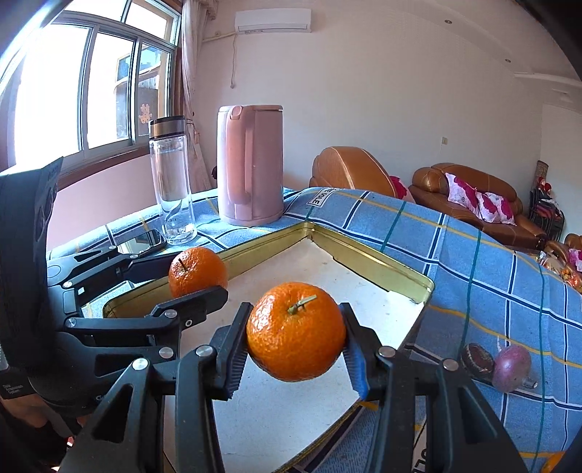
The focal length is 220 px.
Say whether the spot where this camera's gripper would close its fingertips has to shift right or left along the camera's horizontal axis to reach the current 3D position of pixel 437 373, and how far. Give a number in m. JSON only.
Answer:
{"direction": "right", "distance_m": 0.051}

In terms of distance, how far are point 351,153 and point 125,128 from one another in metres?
1.641

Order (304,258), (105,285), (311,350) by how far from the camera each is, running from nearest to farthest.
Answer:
(311,350)
(105,285)
(304,258)

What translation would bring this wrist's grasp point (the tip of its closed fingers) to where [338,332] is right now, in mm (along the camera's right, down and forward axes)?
(17, -3, -43)

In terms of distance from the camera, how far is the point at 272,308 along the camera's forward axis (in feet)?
0.293

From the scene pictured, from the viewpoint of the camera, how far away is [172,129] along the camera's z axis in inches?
10.48

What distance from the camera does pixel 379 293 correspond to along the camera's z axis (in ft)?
0.820

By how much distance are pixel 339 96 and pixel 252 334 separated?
250.7cm

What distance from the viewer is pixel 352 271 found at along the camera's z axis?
0.938 feet

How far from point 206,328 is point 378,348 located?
0.576 ft

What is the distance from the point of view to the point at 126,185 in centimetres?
113.3

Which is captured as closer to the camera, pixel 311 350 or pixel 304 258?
pixel 311 350

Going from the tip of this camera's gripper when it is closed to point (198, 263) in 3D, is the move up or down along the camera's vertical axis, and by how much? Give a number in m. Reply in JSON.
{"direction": "up", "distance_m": 0.027}

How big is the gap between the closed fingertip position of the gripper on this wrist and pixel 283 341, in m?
0.050

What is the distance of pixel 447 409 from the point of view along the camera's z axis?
41mm

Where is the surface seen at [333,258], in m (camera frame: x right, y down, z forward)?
(0.054, 0.010, 0.304)

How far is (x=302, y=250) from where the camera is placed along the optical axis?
310mm

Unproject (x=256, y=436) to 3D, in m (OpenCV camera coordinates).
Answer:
(-0.026, 0.130, 0.115)

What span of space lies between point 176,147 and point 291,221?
0.811ft

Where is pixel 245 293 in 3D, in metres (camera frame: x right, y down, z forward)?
(-0.054, 0.048, 0.244)

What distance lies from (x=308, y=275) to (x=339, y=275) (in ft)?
0.132

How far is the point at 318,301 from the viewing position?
0.091 meters

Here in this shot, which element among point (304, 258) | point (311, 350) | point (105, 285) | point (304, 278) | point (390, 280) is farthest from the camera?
point (304, 258)

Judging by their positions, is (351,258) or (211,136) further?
(211,136)

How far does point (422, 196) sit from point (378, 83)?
1.324 metres

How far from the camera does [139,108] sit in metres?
1.238

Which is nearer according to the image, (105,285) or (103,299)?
(105,285)
